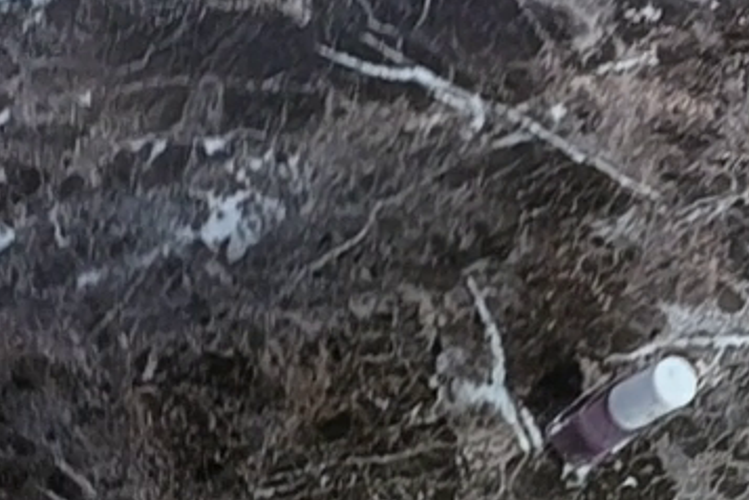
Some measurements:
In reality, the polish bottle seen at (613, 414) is 0.7 in wide.
